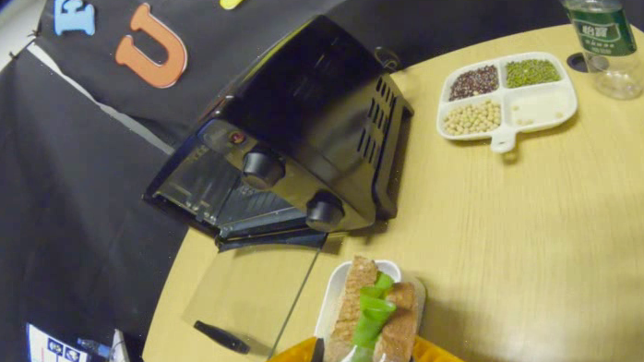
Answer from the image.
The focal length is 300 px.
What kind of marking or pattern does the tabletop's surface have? A light wood grain
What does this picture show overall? A black toaster oven with its door open stands on a wooden table, along with a sandwich-like food item in a white tray, a divided dish of beans and a plastic bottle.
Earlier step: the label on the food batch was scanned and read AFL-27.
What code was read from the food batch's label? The label read AFL-27.
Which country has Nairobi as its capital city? Kenya
From the surface at <271, 209>, how far is the pale wooden counter located at <585, 252> in centimetres? Roughly is fine. roughly 37 cm
